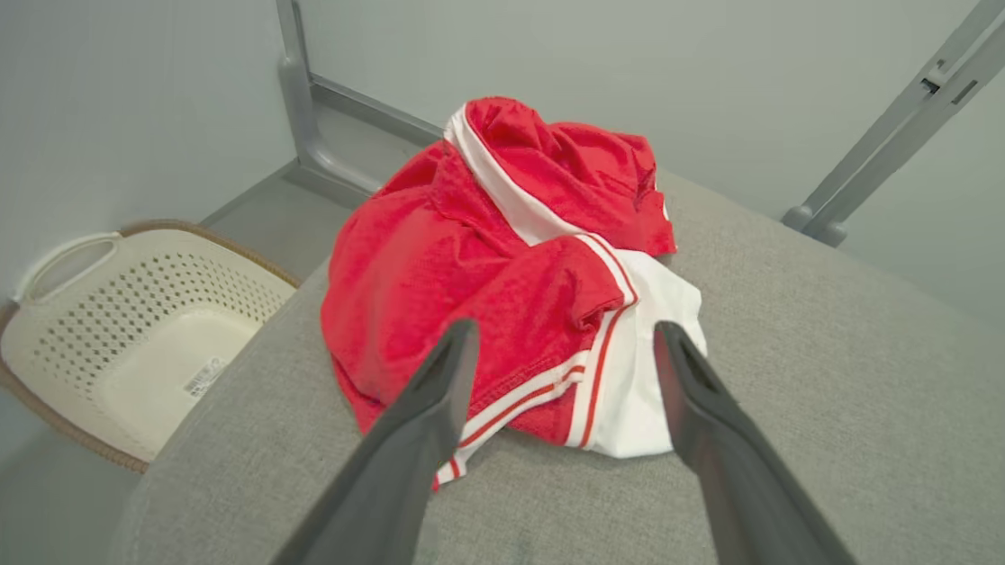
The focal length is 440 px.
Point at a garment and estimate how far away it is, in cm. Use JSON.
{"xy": [509, 269], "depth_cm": 23.3}
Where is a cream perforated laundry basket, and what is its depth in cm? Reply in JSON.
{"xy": [113, 325], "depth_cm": 53.5}
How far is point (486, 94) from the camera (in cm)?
78.3
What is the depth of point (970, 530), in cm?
29.0
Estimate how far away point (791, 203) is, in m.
0.740
